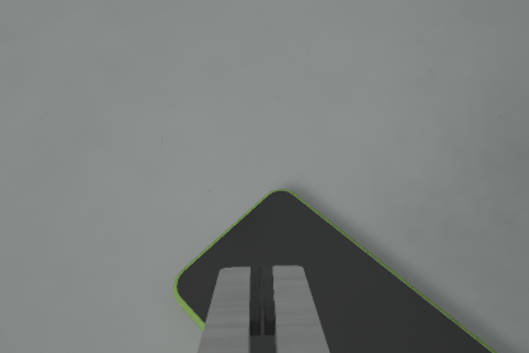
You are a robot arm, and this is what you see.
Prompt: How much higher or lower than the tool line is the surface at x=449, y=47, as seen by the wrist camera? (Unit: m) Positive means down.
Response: -0.014

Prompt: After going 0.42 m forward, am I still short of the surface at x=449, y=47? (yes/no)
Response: No.

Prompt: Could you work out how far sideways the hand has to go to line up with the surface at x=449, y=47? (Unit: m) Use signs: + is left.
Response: -0.114

